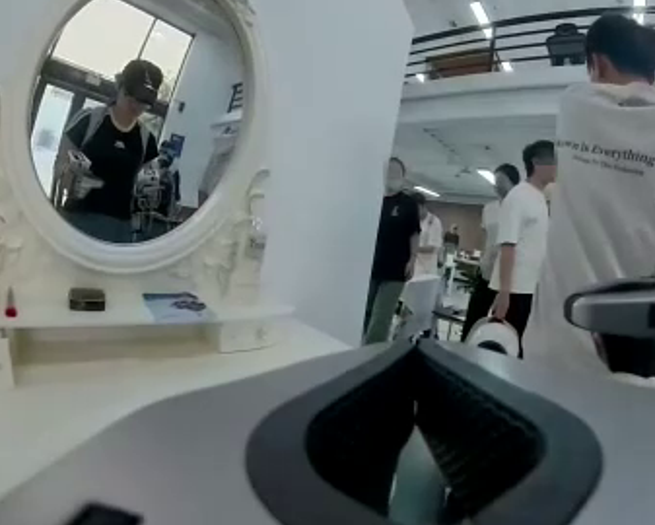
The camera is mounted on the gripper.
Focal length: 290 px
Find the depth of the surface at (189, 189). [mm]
673

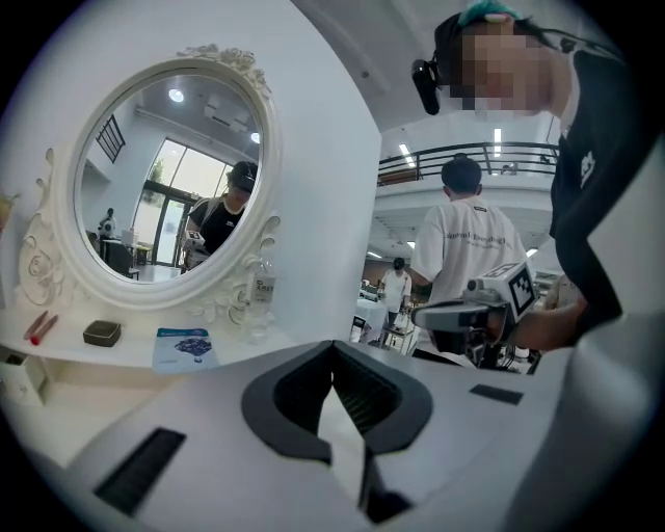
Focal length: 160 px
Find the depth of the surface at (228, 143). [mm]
309

